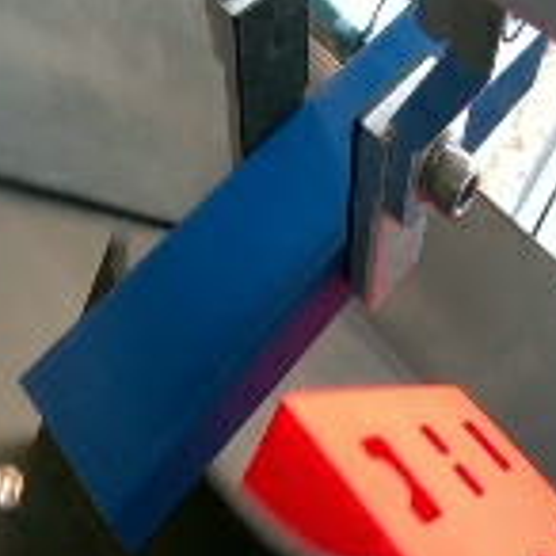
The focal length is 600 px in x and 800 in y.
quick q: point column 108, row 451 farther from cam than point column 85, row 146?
No.
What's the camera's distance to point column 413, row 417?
Around 34 centimetres.
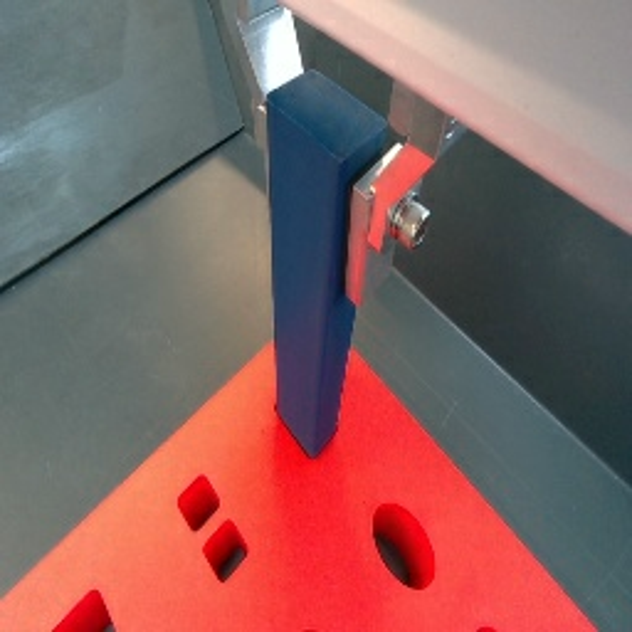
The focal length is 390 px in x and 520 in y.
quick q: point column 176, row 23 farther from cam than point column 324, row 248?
Yes.
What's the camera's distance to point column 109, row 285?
Around 33 centimetres.
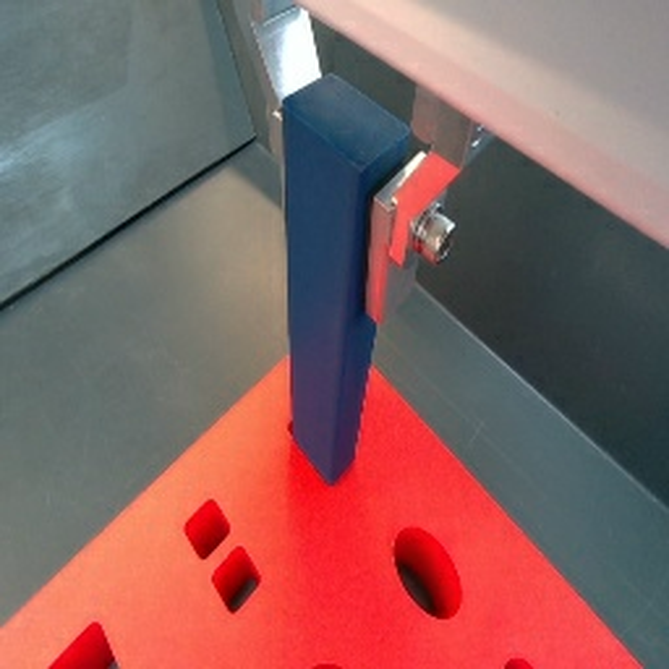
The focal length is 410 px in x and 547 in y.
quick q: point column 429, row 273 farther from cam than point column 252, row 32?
Yes.
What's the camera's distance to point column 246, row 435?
Around 23 centimetres.
